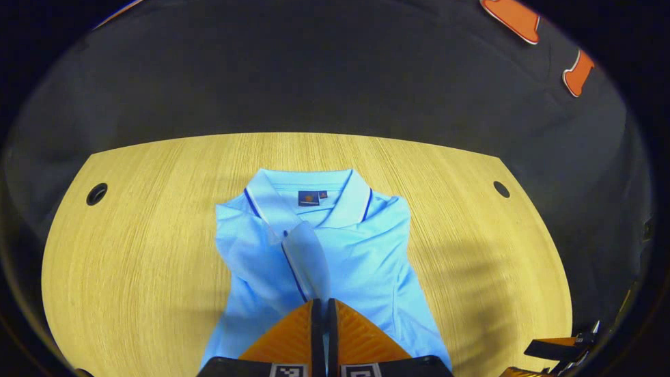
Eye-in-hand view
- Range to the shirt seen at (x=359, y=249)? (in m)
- About 0.240 meters
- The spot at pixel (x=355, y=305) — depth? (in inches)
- About 7.5 inches
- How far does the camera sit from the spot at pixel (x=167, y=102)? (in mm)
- About 263 millimeters
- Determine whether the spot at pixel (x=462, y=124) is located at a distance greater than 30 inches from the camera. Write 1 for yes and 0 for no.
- 0
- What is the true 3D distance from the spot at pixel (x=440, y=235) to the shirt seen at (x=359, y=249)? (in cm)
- About 13.2 centimeters
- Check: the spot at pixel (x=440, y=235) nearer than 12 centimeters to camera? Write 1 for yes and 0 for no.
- 0
